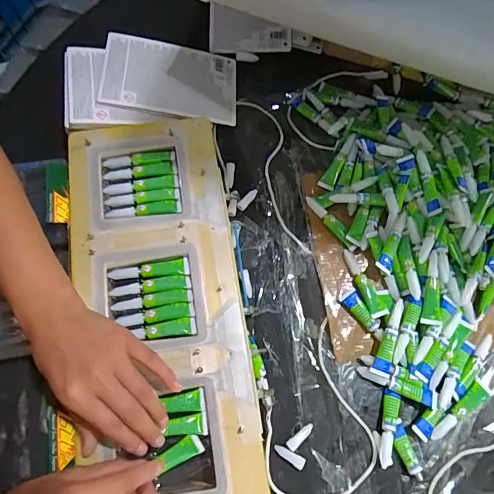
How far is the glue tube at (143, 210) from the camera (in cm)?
44.8
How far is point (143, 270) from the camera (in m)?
0.421
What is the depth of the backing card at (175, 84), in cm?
51.5
